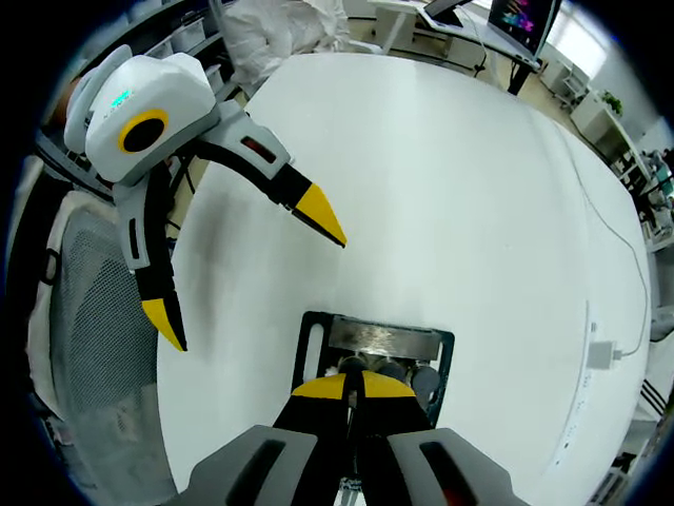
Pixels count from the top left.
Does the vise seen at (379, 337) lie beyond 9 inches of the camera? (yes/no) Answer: no
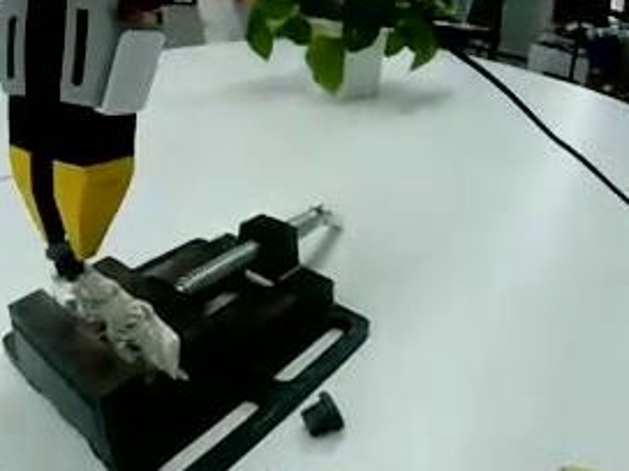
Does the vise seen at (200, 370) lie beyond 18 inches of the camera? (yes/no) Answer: no
